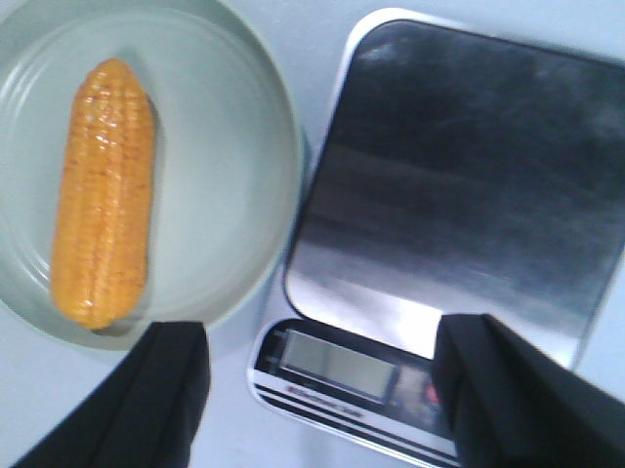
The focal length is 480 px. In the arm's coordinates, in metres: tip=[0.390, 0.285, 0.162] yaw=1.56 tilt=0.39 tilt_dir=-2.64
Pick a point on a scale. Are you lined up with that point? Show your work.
Scale: pixel (467, 192)
Going straight down, the gripper lands at: (365, 285)
Gap right in the image ~ 0.045 m
Gap up in the image ~ 0.040 m
Image right, in the arm's axes = (cos(yaw), sin(yaw)) = (cos(1.56), sin(1.56)) = (0.011, 1.000)
Image up, in the arm's axes = (-sin(yaw), cos(yaw)) = (-1.000, 0.011)
Move = gap right * image right + gap up * image up = 0.045 * (0.011, 1.000) + 0.040 * (-1.000, 0.011) = (-0.040, 0.045) m
Goal = tip + move = (0.390, 0.285) + (-0.040, 0.045) = (0.350, 0.330) m
Length of the move = sqrt((-0.040)**2 + 0.045**2) = 0.060 m
Lined up (within 0.02 m)? 0.060 >= 0.02, so no
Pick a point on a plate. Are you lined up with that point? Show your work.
Plate: pixel (229, 141)
Going straight down, the gripper lands at: (365, 285)
Gap right in the image ~ -0.075 m
Gap up in the image ~ 0.073 m
Image right, in the arm's axes = (cos(yaw), sin(yaw)) = (cos(1.56), sin(1.56)) = (0.011, 1.000)
Image up, in the arm's axes = (-sin(yaw), cos(yaw)) = (-1.000, 0.011)
Move = gap right * image right + gap up * image up = -0.075 * (0.011, 1.000) + 0.073 * (-1.000, 0.011) = (-0.074, -0.074) m
Goal = tip + move = (0.390, 0.285) + (-0.074, -0.074) = (0.316, 0.211) m
Length of the move = sqrt((-0.074)**2 + (-0.074)**2) = 0.105 m
Lined up (within 0.02 m)? 0.105 >= 0.02, so no
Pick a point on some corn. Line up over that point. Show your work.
Corn: pixel (99, 265)
Going straight down, the gripper lands at: (365, 285)
Gap right in the image ~ -0.129 m
Gap up in the image ~ 0.011 m
Image right, in the arm's axes = (cos(yaw), sin(yaw)) = (cos(1.56), sin(1.56)) = (0.011, 1.000)
Image up, in the arm's axes = (-sin(yaw), cos(yaw)) = (-1.000, 0.011)
Move = gap right * image right + gap up * image up = -0.129 * (0.011, 1.000) + 0.011 * (-1.000, 0.011) = (-0.012, -0.129) m
Goal = tip + move = (0.390, 0.285) + (-0.012, -0.129) = (0.378, 0.156) m
Length of the move = sqrt((-0.012)**2 + (-0.129)**2) = 0.130 m
Already lined up (within 0.02 m)? 0.130 >= 0.02, so no
